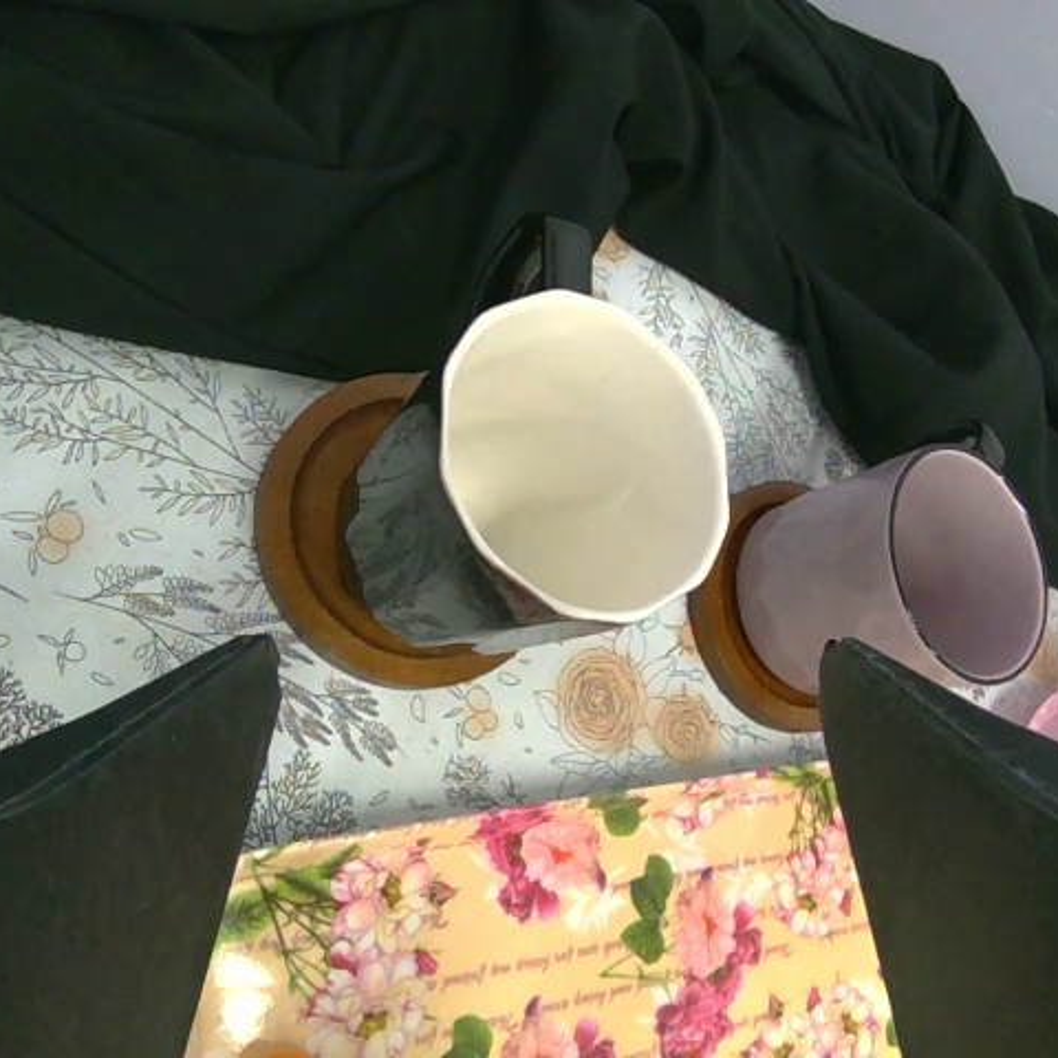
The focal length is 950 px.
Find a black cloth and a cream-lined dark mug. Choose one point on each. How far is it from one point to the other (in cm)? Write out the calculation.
Black cloth: at (212, 177), depth ≈ 29.1 cm
Cream-lined dark mug: at (536, 527), depth ≈ 31.3 cm
Difference across the image ≈ 14.7 cm
Depth difference = 31.3 − 29.1 = 2.2 cm
Distance = √(difference across the image² + depth difference²) = √(14.7² + 2.2²) = 14.9 cm
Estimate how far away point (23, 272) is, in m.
0.268
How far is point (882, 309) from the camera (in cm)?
45.0
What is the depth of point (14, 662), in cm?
26.0
